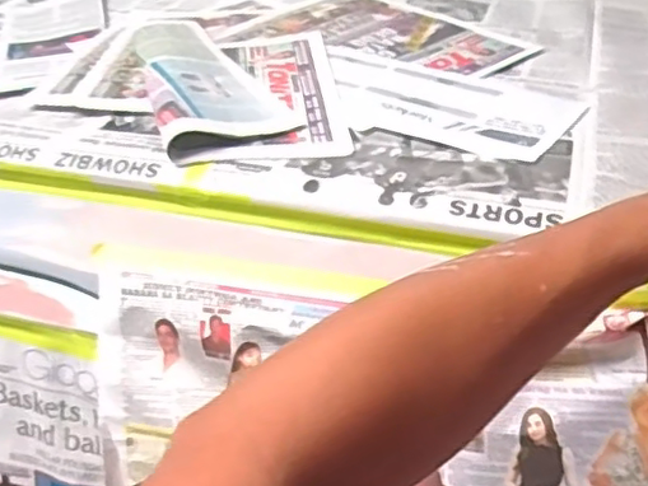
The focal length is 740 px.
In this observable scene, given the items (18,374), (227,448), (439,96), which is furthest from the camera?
(439,96)

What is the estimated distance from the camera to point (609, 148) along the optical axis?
25.62 inches

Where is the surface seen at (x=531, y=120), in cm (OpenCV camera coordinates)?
(19.7, -11.7, 70.4)

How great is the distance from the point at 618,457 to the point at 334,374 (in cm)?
33.3

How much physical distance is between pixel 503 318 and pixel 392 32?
0.698 m

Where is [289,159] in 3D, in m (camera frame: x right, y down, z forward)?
(-0.031, -0.075, 0.665)

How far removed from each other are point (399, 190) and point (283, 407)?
383 mm

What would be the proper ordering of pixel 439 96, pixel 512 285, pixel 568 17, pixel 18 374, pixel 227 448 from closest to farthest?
pixel 227 448 < pixel 512 285 < pixel 18 374 < pixel 439 96 < pixel 568 17

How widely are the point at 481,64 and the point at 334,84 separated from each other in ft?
0.586

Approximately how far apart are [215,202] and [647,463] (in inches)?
15.15

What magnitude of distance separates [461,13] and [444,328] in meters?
0.772

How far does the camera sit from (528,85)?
2.529ft

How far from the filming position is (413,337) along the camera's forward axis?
26.6cm

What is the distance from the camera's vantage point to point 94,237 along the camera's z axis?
634 mm

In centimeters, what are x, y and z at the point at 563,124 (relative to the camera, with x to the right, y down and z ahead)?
(22.5, -11.2, 69.4)

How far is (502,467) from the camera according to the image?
525 millimetres

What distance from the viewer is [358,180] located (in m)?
0.627

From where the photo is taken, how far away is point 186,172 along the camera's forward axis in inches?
25.87

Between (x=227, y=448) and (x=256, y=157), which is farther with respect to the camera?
(x=256, y=157)

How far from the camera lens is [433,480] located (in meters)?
0.547

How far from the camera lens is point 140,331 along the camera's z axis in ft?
2.005

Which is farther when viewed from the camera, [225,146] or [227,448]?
[225,146]
